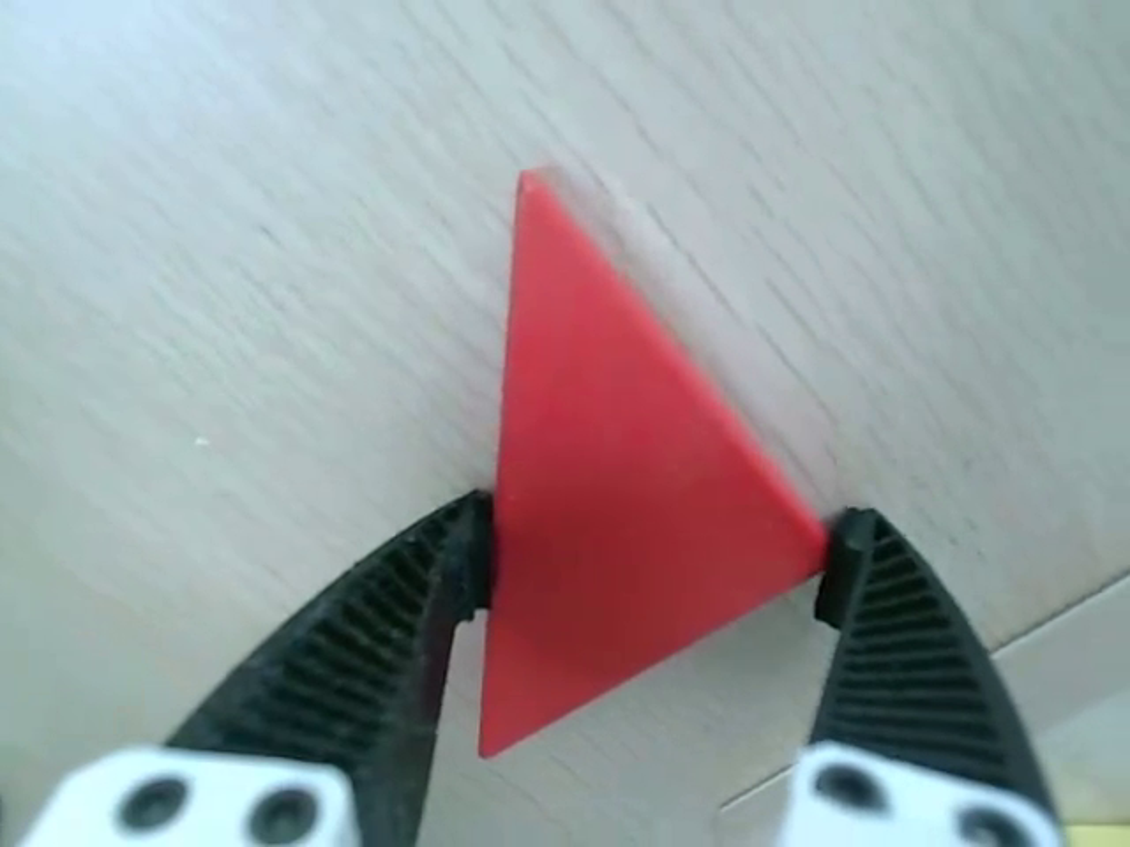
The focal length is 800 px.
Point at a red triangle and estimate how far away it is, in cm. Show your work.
Pixel: (648, 524)
Endpoints: (501, 463), (784, 481)
Size in pixels = √((784 - 501)² + (481 - 463)²) = 284 px
Real size ≈ 4.0 cm
Distance from the camera = focal length · real size / size in pixels = 800 · 4.0 / 284 = 11.3 cm
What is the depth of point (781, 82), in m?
0.092
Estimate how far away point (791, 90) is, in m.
0.092
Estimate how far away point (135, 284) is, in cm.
10.6
